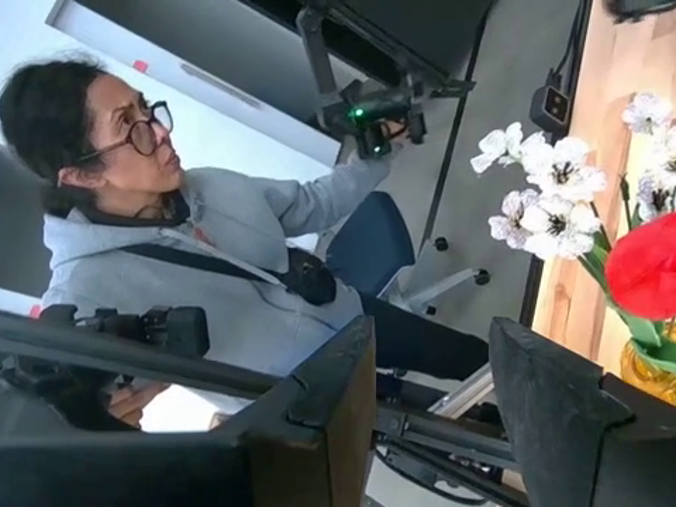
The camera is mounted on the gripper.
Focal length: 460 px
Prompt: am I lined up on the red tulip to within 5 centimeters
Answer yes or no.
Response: No.

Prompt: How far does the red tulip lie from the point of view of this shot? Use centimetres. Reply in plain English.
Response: Roughly 13.7 centimeters.

